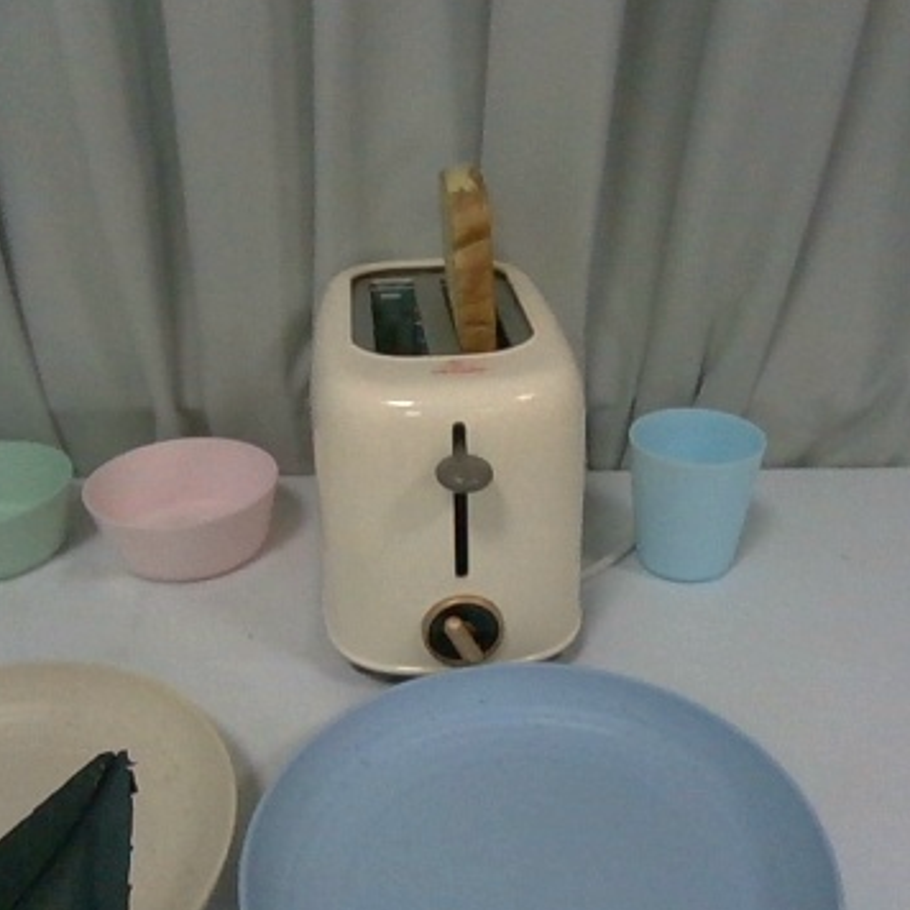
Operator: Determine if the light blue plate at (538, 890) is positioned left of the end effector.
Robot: No
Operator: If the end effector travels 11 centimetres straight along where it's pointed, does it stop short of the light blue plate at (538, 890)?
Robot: Yes
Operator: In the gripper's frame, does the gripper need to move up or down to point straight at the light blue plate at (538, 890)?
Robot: Down
